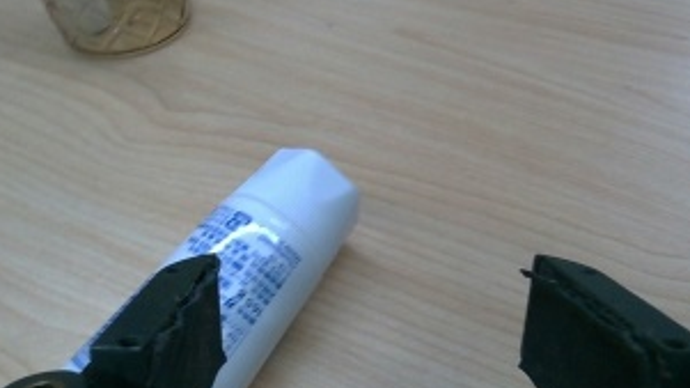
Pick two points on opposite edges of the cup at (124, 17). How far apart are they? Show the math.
Real size ≈ 6.5 cm
Edges: (51, 17), (186, 17)
Size in the image = 186 − 51 = 135 px
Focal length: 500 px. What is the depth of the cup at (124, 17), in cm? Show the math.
Depth = focal length × real size ÷ size in the image = 500 × 6.5 ÷ 135 = 24.1 cm
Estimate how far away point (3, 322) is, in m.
0.166
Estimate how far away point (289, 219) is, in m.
0.143
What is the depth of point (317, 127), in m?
0.221
